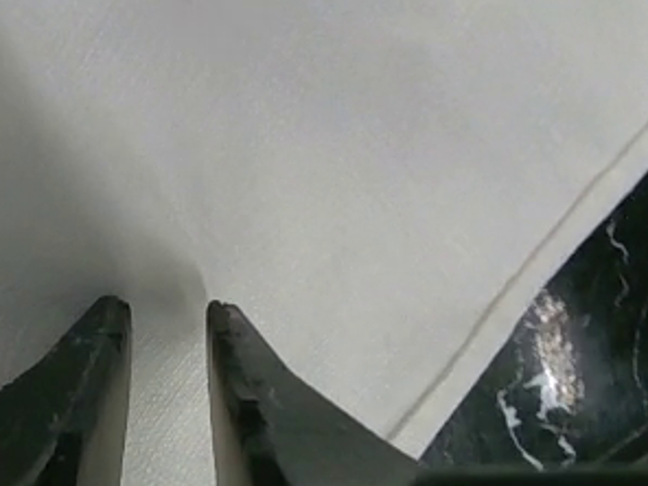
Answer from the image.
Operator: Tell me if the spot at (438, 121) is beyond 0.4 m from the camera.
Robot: no
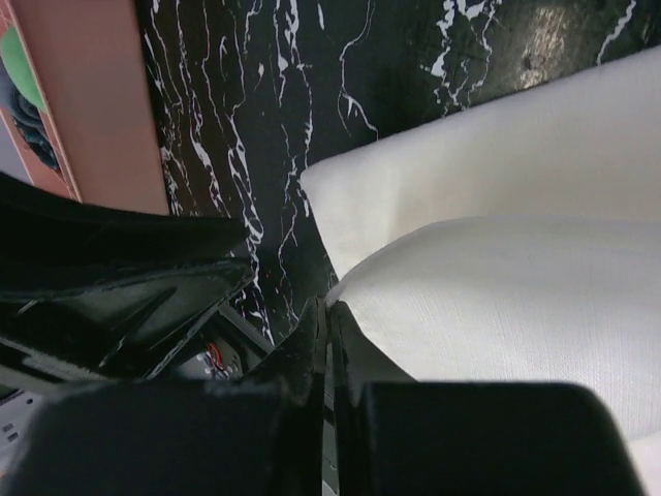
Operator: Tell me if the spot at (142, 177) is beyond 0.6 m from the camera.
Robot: no
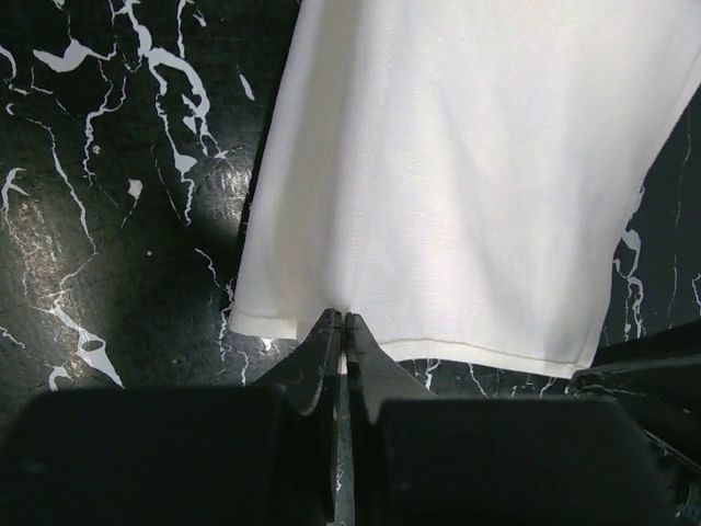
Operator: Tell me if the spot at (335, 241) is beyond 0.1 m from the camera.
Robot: yes
